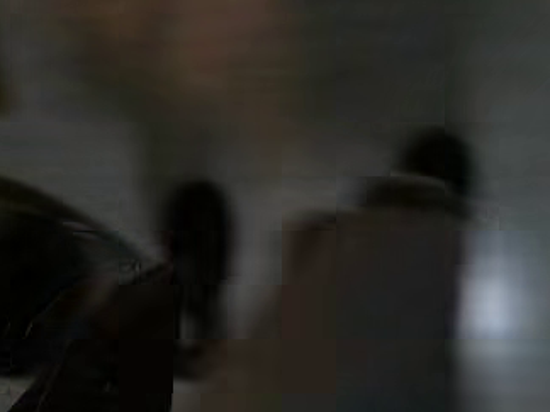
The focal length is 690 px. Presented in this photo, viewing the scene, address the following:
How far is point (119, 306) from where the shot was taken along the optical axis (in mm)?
95

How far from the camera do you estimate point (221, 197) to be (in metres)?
0.634

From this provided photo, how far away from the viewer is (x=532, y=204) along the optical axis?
54.2 cm

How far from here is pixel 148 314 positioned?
9.3 cm

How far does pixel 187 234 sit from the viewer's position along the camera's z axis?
25.14 inches

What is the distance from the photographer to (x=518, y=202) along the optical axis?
545mm
